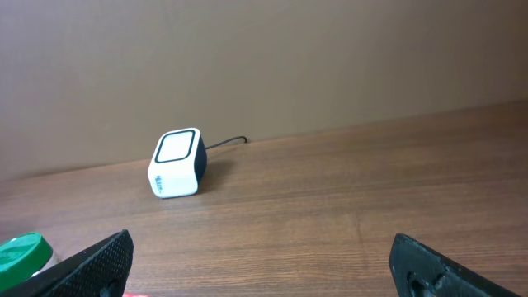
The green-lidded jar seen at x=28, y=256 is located 33.0 centimetres from the end effector's fingertips.
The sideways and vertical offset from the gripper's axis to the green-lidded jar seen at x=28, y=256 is 25.5 centimetres left and 15.7 centimetres down.
